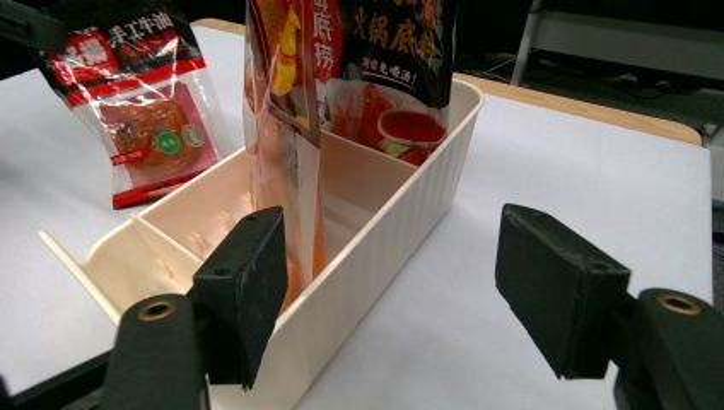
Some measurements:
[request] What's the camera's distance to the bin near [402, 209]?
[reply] Its depth is about 18.6 centimeters.
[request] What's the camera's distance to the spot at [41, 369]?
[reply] Its depth is about 20.9 centimeters.
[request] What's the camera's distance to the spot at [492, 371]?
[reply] Its depth is about 20.4 centimeters.
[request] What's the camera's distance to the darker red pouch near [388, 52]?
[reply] Its depth is about 21.3 centimeters.
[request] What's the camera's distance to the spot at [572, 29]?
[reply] Its depth is about 148.3 centimeters.
